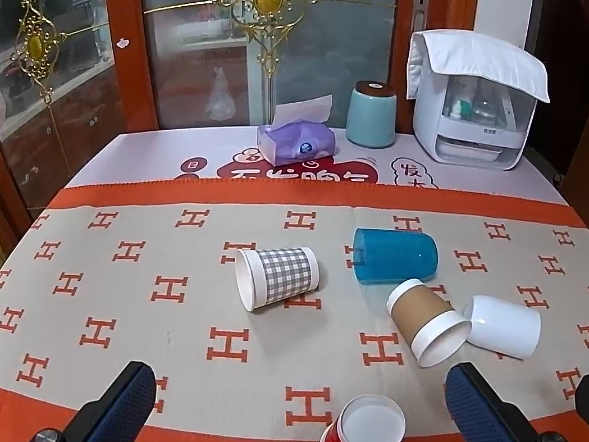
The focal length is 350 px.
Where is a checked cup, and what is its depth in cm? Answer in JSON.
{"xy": [279, 276], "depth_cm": 38.0}
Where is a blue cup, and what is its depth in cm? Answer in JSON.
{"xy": [395, 256], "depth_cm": 41.4}
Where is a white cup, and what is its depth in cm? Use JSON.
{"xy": [503, 326], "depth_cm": 33.9}
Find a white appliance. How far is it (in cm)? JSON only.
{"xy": [475, 109], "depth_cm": 60.4}
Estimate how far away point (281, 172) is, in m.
0.639
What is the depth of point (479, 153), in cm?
66.7
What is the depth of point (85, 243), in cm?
49.3
